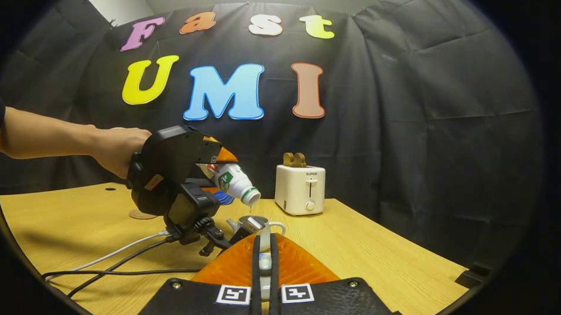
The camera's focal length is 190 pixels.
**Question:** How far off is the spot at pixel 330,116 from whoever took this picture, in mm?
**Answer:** 773 mm

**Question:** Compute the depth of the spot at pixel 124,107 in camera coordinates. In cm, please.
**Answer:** 63.3 cm

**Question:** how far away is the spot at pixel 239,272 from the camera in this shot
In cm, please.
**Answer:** 8.3 cm

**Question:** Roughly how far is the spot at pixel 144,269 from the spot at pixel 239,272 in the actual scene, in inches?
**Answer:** 8.6 in

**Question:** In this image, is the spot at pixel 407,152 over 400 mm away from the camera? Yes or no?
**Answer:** yes

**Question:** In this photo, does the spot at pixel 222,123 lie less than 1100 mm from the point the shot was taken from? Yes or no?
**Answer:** yes

